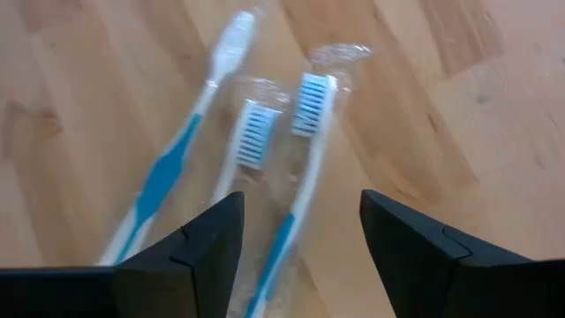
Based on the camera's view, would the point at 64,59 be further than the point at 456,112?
Yes

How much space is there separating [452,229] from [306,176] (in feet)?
0.219

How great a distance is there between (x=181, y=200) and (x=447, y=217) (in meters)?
0.120

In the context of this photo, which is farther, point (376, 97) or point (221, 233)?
point (376, 97)

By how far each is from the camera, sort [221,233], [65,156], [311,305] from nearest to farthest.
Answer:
[221,233]
[311,305]
[65,156]

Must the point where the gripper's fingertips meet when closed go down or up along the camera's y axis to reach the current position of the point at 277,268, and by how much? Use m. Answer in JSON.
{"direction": "down", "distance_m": 0.032}

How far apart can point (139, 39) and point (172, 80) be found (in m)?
0.031

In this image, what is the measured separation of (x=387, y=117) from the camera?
13.2cm

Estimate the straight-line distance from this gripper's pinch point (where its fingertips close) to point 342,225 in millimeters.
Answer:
29

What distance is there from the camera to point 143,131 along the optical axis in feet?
0.475

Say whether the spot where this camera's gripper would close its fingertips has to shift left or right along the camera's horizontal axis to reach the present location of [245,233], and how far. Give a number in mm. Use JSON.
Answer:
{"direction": "left", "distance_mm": 27}

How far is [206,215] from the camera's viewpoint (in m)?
0.082

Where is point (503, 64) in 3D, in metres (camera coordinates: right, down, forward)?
(0.100, -0.041, 0.128)

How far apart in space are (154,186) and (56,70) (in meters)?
0.088

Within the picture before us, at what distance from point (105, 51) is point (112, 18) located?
0.019 metres

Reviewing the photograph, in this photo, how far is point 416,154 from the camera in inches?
5.06

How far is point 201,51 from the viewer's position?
0.475ft

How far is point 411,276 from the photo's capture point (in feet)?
0.244

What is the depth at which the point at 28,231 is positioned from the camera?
0.146 m

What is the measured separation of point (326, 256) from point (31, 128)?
0.167 meters

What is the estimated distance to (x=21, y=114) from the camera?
154mm

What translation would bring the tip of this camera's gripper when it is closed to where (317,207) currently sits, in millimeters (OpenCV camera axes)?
(6, 5, 21)

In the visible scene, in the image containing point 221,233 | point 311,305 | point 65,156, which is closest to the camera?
point 221,233

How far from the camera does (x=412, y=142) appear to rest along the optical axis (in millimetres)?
129

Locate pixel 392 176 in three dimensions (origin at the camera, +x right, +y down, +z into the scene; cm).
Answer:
(5.0, 0.9, 12.9)

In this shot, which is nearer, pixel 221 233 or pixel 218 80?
pixel 221 233

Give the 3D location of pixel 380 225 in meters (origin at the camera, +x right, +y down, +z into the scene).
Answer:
(0.031, 0.022, 0.090)
